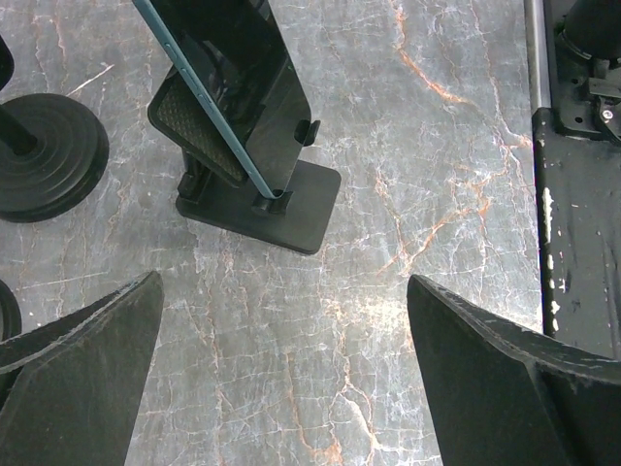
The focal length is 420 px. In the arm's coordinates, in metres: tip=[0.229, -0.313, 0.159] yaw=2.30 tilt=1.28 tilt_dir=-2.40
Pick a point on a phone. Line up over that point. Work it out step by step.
Phone: at (219, 36)
Going straight down, the gripper lands at: (298, 345)
Error right in the picture: about -0.030 m
Error up in the picture: about 0.121 m
Picture right, in the arm's axes = (cos(yaw), sin(yaw)) = (cos(2.30), sin(2.30)) = (-0.666, 0.746)
Picture up, in the arm's axes = (-sin(yaw), cos(yaw)) = (-0.746, -0.666)
Move = error right * picture right + error up * picture up = -0.030 * (-0.666, 0.746) + 0.121 * (-0.746, -0.666) = (-0.070, -0.103) m
New position = tip + move = (0.229, -0.313) + (-0.070, -0.103) = (0.159, -0.416) m
Distance to move = sqrt((-0.070)^2 + (-0.103)^2) = 0.125 m
Lined up before the move (within 0.02 m)? 0.125 >= 0.02, so no
